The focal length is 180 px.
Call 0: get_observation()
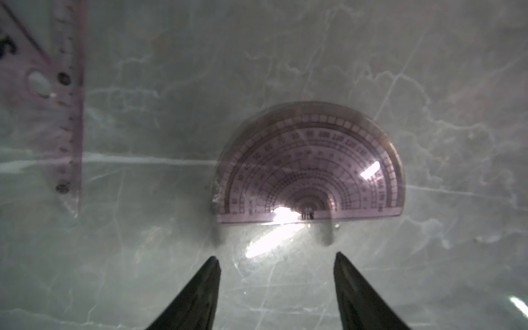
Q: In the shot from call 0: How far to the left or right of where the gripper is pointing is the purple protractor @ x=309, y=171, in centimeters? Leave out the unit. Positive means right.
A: 1.8
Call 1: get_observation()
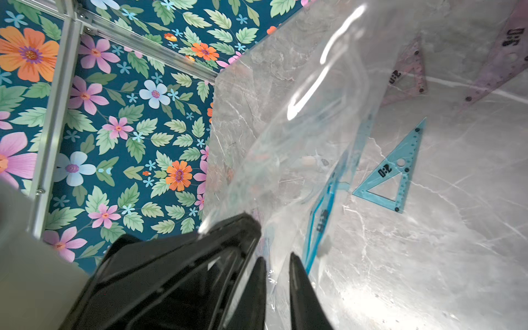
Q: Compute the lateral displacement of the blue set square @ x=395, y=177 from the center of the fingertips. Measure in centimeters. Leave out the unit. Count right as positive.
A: 16.1
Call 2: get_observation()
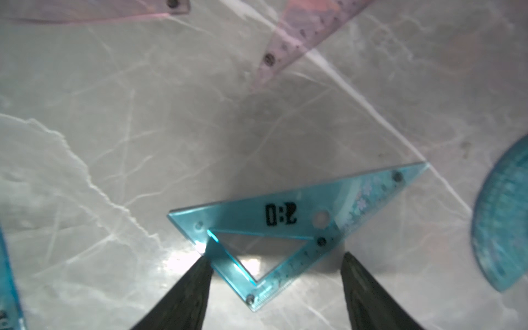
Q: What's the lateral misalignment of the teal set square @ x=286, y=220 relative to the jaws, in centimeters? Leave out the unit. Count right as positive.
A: 0.6
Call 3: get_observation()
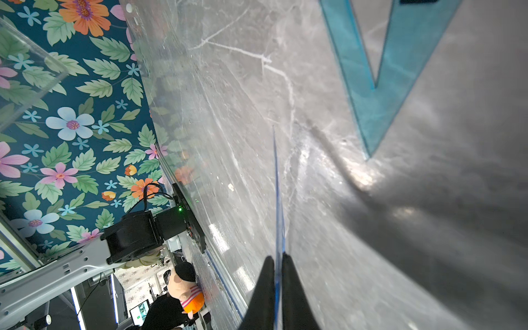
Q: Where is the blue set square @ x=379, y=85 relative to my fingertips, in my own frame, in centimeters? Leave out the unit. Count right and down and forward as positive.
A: 4.0, -8.0, 1.3
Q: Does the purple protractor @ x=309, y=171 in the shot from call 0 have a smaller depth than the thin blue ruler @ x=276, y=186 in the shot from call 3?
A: yes
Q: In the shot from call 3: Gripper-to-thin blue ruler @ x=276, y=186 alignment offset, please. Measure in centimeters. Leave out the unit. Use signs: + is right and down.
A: 0.3, -0.9
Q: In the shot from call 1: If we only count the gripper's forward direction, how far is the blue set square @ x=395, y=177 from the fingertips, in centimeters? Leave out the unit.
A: 14.9
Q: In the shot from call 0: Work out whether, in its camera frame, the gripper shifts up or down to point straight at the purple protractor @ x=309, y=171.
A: up
